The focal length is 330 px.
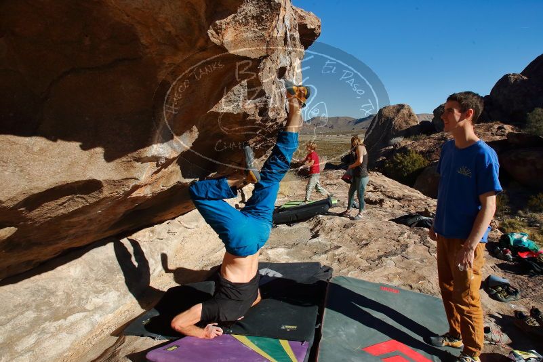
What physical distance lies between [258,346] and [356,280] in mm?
1591

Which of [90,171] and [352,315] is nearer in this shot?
[90,171]

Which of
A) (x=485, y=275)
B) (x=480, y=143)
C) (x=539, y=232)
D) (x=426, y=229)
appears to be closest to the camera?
(x=480, y=143)

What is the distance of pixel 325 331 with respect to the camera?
272cm

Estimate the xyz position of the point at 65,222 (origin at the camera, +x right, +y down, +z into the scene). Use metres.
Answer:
(-1.59, 0.32, 2.57)

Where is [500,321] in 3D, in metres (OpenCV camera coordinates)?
(2.19, 1.35, 3.19)

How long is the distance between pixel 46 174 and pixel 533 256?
18.8ft

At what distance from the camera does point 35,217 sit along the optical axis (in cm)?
226

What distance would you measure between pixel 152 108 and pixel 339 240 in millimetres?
3779

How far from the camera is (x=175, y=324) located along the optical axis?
8.57ft

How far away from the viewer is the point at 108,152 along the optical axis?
2.33 meters

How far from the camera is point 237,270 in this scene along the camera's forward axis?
2.86 m

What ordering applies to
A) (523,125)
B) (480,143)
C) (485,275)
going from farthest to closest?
(523,125)
(485,275)
(480,143)

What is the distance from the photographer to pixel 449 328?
8.96 ft

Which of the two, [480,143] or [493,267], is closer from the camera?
[480,143]

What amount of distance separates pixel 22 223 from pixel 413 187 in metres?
13.9

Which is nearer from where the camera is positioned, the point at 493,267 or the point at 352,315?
the point at 352,315

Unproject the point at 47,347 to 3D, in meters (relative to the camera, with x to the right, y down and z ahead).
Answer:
(-1.84, 1.37, 2.74)

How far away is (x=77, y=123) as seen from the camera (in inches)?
86.3

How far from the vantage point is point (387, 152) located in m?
18.3

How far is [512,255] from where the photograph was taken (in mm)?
4727

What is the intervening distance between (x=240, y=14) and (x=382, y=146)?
63.1ft

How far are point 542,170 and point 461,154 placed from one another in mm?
13241
